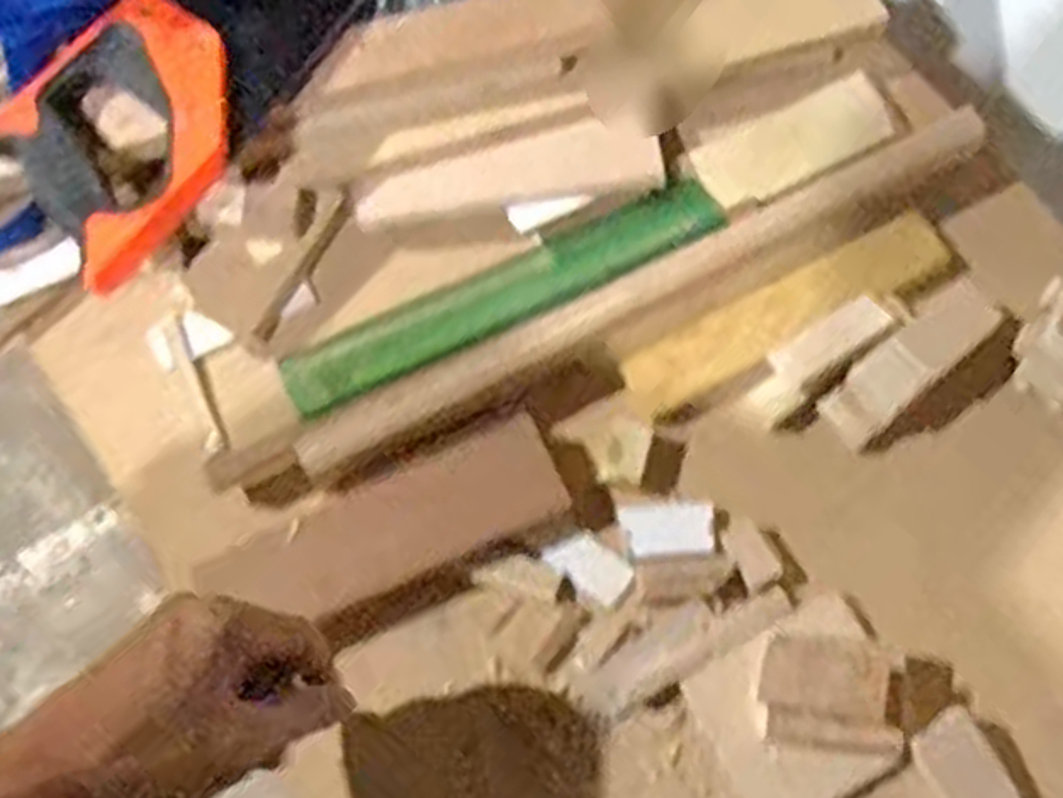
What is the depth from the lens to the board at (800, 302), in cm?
65.2
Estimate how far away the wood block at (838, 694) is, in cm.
56.4
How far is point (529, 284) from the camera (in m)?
0.629
